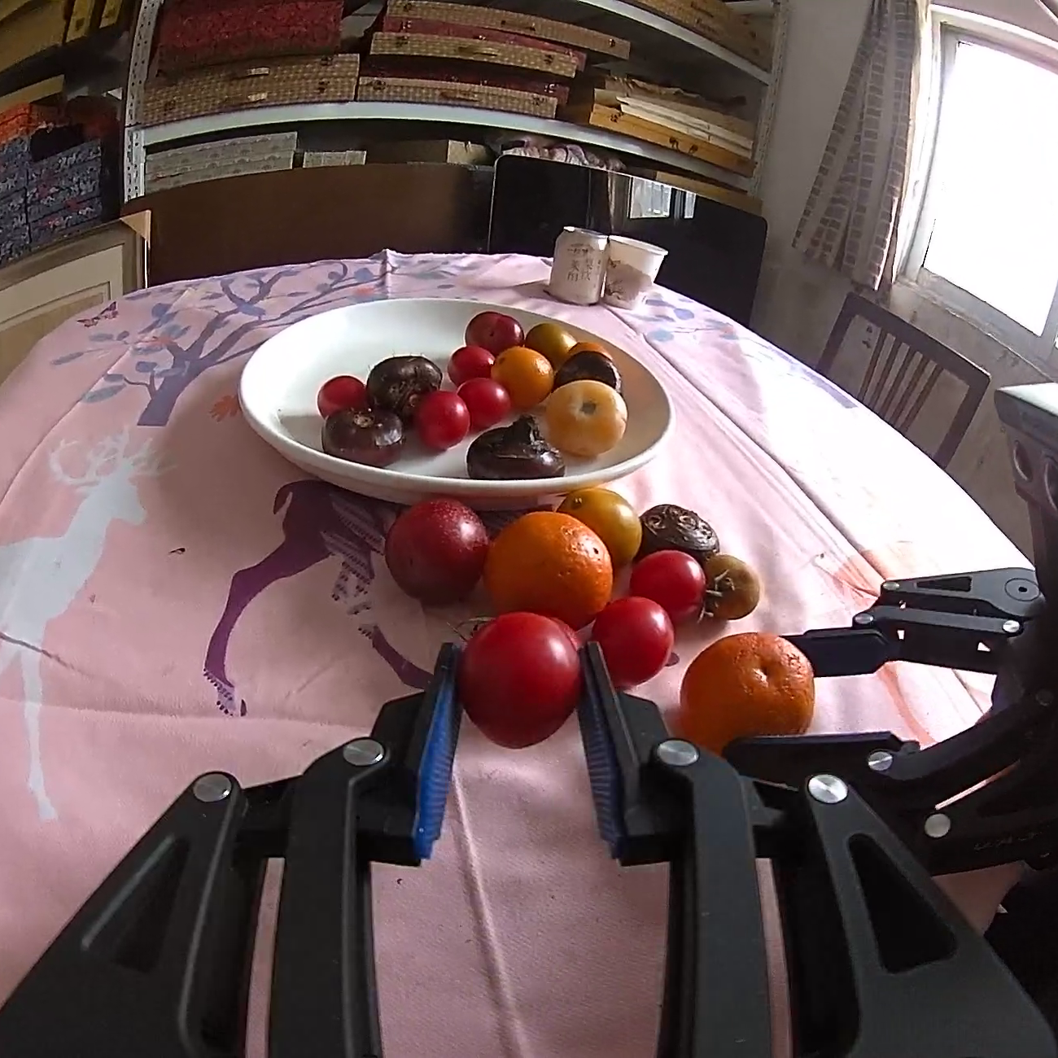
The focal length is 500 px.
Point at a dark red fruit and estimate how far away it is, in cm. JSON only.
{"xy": [436, 550], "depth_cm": 17.2}
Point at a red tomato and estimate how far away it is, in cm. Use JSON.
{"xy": [522, 680], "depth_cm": 10.5}
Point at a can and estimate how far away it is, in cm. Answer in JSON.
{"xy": [576, 265], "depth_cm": 51.9}
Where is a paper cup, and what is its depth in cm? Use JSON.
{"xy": [631, 269], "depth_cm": 52.9}
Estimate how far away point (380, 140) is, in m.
0.986
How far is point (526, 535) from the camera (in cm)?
16.7
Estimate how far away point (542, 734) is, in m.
0.112
